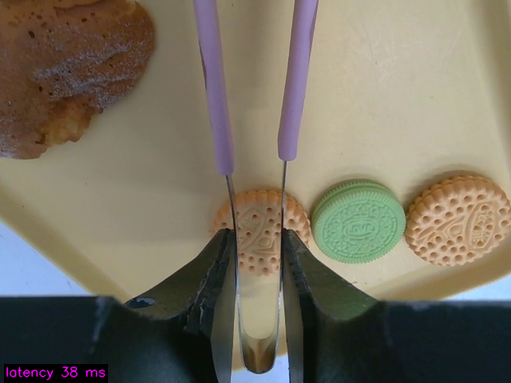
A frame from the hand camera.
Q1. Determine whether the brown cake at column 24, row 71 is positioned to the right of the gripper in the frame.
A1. No.

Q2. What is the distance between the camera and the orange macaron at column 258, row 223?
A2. 16.2 cm.

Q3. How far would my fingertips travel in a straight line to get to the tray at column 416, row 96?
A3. 8.6 cm.

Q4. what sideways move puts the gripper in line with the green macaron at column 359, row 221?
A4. 4.6 cm right.

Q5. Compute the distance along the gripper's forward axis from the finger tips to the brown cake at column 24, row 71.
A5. 2.5 cm.

